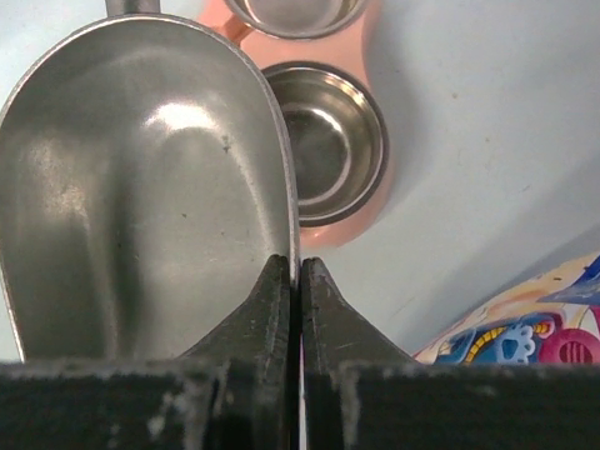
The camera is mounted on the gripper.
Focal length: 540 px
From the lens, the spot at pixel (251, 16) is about 44.6 cm away.
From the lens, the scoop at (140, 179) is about 16.1 cm away.
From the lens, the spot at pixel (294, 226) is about 13.8 cm away.
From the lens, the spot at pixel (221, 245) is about 16.0 cm away.
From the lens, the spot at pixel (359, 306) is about 44.8 cm away.
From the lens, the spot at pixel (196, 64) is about 14.4 cm away.
